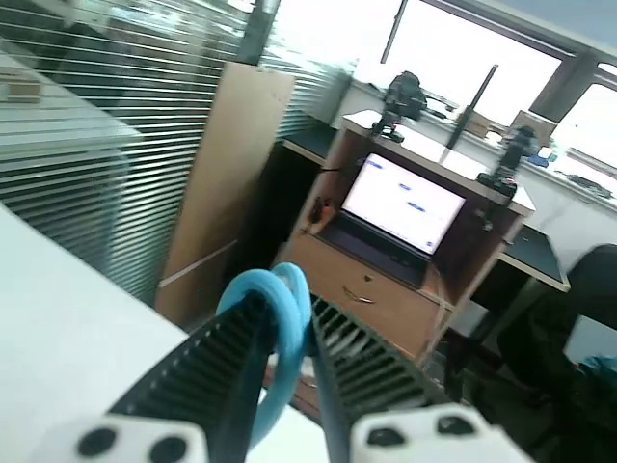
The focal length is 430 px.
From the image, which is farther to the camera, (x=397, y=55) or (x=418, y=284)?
(x=397, y=55)

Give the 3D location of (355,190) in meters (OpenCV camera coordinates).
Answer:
(0.125, -0.137, 1.438)

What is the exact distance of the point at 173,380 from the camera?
0.09m

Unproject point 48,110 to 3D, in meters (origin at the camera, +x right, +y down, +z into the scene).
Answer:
(-0.489, -0.221, 0.791)

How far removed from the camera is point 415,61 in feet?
7.28

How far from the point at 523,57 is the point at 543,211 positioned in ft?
2.42

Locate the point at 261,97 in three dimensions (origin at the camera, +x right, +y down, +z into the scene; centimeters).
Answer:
(-17.7, -42.6, 138.1)

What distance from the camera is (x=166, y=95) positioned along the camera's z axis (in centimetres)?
102.1

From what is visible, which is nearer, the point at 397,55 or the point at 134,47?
the point at 134,47

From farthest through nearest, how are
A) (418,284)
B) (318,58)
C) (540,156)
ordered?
(540,156) → (318,58) → (418,284)

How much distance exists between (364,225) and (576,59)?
1363mm

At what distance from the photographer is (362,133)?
45.91 inches

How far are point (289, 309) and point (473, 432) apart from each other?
5.9 cm

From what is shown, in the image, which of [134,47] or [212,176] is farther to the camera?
[212,176]

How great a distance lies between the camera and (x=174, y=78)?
1.02 m

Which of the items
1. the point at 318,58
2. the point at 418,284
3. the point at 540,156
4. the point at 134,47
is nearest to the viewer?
the point at 134,47

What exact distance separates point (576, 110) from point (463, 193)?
1.16 m

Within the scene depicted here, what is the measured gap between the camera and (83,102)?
2.767 feet

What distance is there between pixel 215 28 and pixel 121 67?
0.940 feet

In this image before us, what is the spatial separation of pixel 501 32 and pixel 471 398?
169.0 centimetres

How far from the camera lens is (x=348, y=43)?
1.86m

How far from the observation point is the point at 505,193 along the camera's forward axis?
3.624 ft

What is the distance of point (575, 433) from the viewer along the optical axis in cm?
139.3
